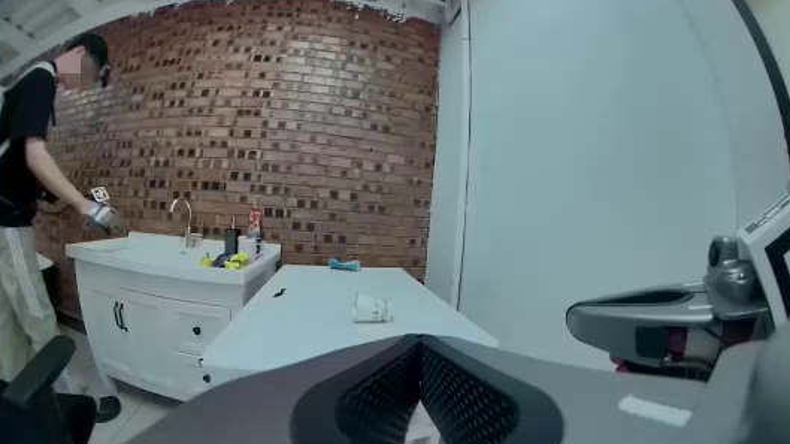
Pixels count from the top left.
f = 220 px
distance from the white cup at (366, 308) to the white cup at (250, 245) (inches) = 29.8
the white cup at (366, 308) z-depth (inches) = 19.8
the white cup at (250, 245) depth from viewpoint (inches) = 35.0
